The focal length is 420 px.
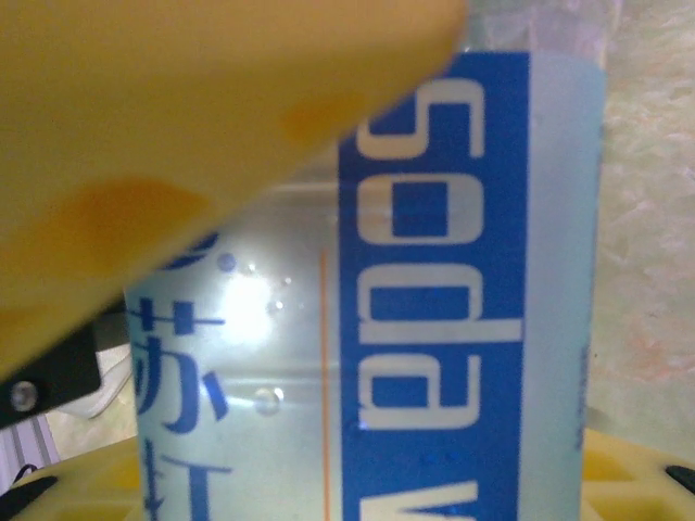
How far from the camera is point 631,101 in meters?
0.335

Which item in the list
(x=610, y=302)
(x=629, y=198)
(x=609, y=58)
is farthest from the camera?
(x=609, y=58)

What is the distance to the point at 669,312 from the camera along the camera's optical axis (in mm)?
242

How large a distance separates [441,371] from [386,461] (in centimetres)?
1.2

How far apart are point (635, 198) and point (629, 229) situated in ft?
0.088

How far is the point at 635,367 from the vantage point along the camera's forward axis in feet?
0.773

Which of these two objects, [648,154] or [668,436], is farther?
[648,154]

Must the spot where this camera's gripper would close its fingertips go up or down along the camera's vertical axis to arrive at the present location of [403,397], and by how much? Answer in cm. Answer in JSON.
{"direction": "up", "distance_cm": 2.1}

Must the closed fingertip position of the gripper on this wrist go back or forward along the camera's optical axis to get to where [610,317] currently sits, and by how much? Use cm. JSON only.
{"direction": "forward", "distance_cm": 16.4}

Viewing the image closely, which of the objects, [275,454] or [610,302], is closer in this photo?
[275,454]

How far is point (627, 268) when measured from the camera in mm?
267

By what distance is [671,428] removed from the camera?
0.214 metres

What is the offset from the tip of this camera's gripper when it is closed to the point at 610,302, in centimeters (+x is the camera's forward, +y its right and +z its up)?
(16.8, 16.0, 1.1)

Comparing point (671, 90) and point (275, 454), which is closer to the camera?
point (275, 454)

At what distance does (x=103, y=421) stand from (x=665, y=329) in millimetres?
508

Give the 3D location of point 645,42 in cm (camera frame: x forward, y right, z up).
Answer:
(36.0, 25.4, 18.8)

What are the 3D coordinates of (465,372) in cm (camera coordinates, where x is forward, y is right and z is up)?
(4.8, 1.3, -1.3)

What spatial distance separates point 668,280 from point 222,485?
0.290 m

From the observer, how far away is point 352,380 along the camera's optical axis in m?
0.047

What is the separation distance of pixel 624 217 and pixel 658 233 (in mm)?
23

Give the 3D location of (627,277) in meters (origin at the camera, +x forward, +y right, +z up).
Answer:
(0.264, 0.175, -0.010)

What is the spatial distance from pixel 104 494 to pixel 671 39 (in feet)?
1.543

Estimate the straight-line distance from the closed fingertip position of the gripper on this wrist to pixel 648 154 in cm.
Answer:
32.0

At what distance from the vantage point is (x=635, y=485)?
0.188 feet

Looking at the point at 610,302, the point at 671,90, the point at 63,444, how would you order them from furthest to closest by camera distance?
the point at 63,444 → the point at 671,90 → the point at 610,302

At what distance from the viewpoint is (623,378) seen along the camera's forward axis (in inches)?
9.28

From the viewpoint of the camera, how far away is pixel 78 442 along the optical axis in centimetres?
44.9
